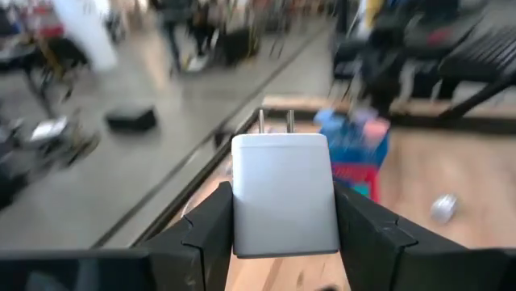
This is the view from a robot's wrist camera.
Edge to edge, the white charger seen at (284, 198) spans 3.5 centimetres.
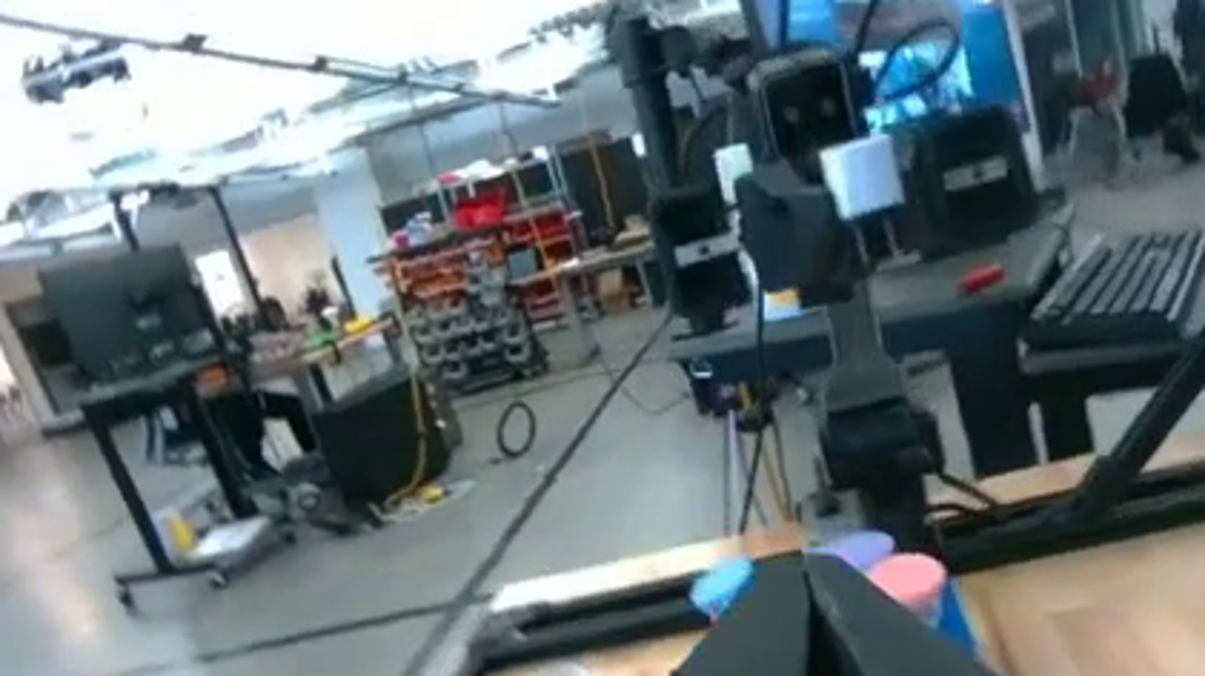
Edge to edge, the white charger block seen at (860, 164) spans 2.9 centimetres.
